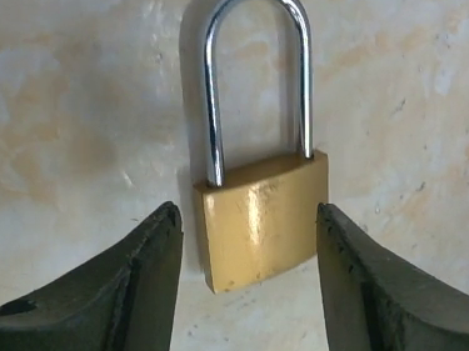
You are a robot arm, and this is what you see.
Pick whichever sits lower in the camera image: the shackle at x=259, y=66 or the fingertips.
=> the fingertips
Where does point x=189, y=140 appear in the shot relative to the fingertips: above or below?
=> above
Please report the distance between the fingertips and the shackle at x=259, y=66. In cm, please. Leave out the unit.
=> 6.1
